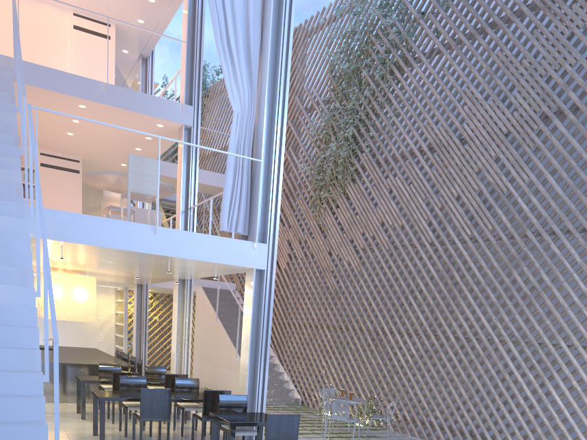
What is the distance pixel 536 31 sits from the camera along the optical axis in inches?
188

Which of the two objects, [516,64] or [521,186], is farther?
[516,64]

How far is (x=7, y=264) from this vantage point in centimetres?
301

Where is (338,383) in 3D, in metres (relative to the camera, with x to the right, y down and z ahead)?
(0.48, 1.61, 5.79)

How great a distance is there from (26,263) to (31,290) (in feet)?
0.86

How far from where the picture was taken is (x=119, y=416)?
3.98m

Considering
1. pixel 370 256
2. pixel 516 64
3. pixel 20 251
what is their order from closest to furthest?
pixel 20 251 → pixel 516 64 → pixel 370 256

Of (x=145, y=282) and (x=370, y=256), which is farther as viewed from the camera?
(x=145, y=282)

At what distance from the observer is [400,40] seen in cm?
605

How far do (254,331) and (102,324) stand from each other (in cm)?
558

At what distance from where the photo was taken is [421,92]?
5.63 metres

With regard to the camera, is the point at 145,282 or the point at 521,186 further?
the point at 145,282

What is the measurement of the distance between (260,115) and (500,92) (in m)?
1.96

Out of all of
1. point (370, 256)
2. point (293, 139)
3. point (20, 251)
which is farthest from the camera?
point (293, 139)

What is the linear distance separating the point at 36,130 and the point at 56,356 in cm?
178

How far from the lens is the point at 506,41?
5056 millimetres

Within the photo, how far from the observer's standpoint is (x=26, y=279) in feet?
9.62

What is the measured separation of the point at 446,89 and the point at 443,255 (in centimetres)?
131

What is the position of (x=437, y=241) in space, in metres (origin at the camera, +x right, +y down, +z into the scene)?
(1.21, 0.18, 5.09)

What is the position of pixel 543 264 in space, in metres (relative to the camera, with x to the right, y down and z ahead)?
(1.79, 0.30, 4.25)

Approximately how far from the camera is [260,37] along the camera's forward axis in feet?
14.1

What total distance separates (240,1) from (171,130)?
6.42ft

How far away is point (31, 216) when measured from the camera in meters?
3.33
